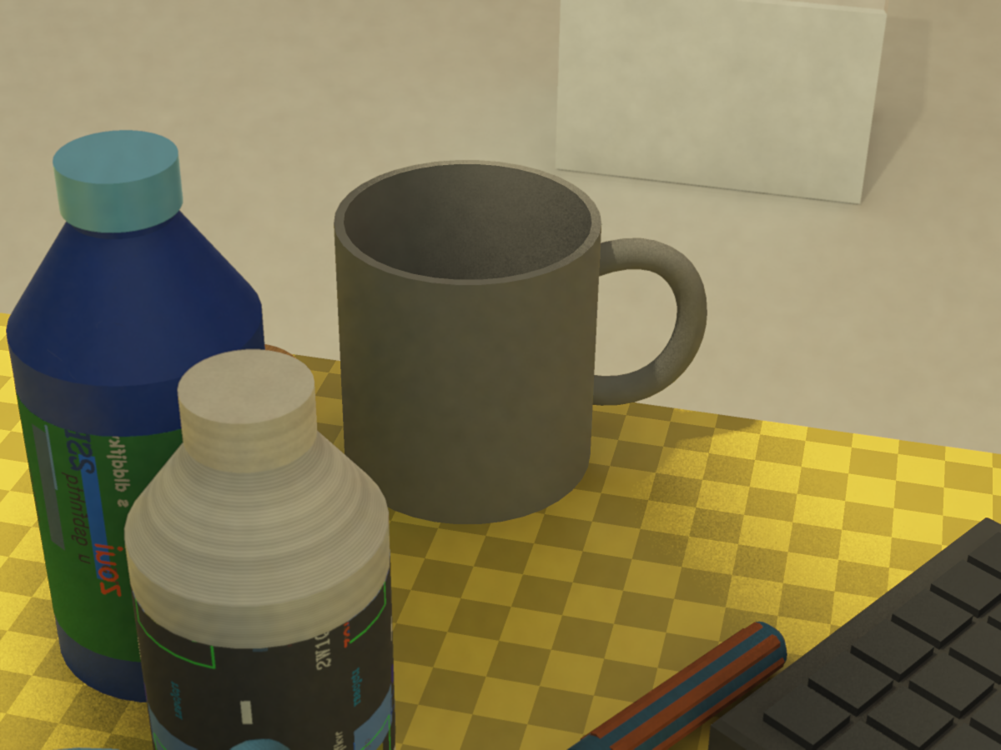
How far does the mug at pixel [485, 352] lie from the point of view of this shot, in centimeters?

50.2 centimeters.

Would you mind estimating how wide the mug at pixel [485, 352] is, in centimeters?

11.8 centimeters wide.

